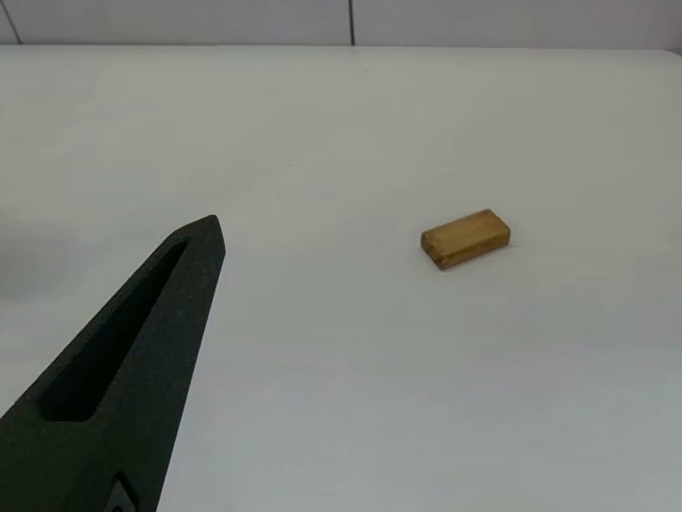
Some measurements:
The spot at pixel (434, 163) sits 0.532 m from the camera.
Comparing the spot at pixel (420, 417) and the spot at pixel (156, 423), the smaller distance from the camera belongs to the spot at pixel (156, 423).
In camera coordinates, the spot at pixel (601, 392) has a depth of 0.345 m.
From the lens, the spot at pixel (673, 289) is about 0.400 m away.
